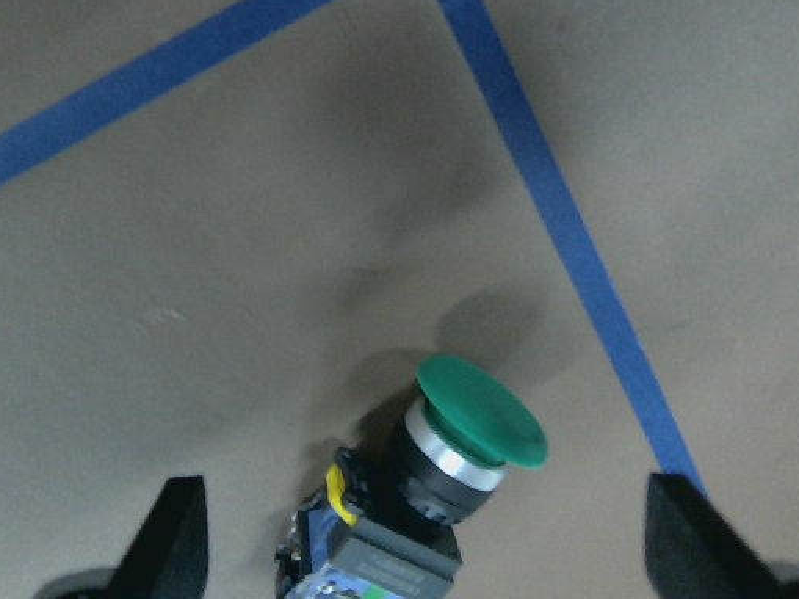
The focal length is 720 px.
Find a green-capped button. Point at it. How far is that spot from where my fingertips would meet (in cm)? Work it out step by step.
Where the fingertips would meet: pixel (431, 486), depth ≈ 16.0 cm
Green-capped button: pixel (473, 411), depth ≈ 17.0 cm
Forward = object depth − fingertip depth = 17.0 − 16.0 = 1.0 cm
Right of the fingertips ≈ 1.1 cm
Down from the fingertips ≈ -1.4 cm
Straight-line distance = √(forward² + right² + down²) = √(1.0² + 1.1² + (-1.4)²) = 2.0 cm
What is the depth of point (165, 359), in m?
0.187
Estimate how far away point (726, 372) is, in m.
0.216
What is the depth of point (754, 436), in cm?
22.5
